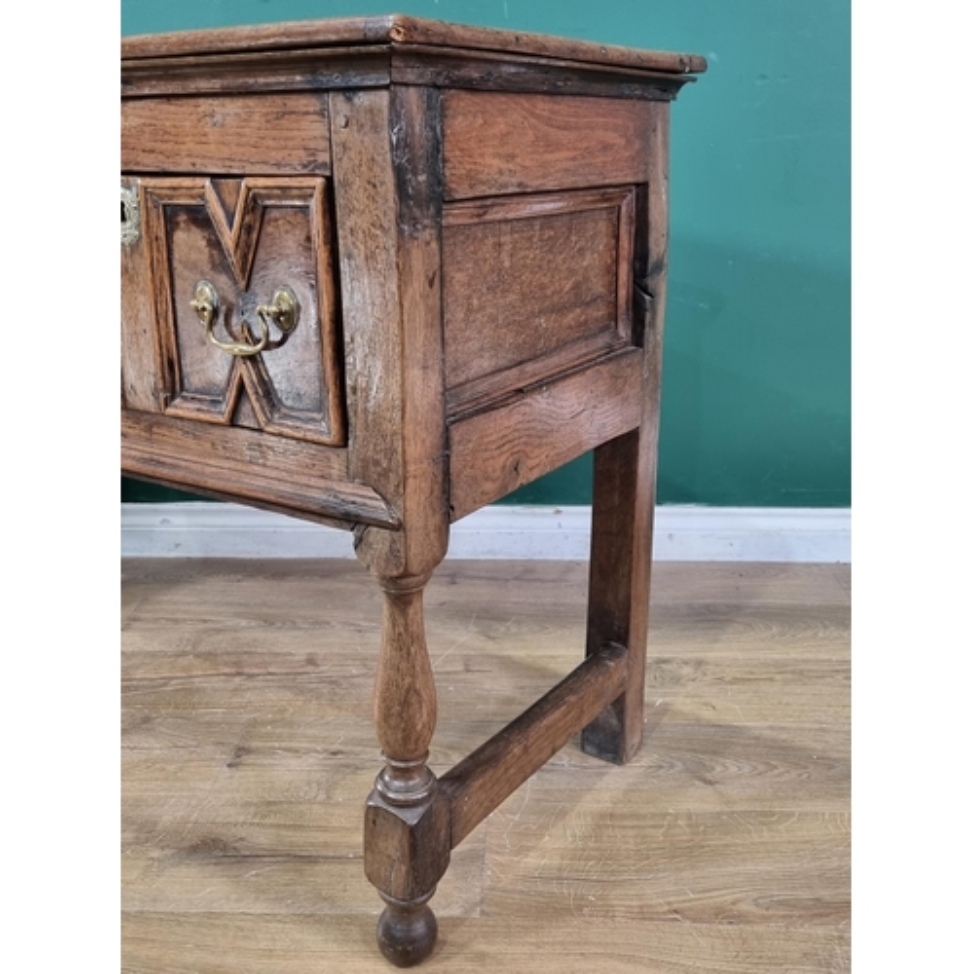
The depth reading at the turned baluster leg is 153 centimetres.
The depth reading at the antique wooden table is 137 centimetres.
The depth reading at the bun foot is 156 centimetres.
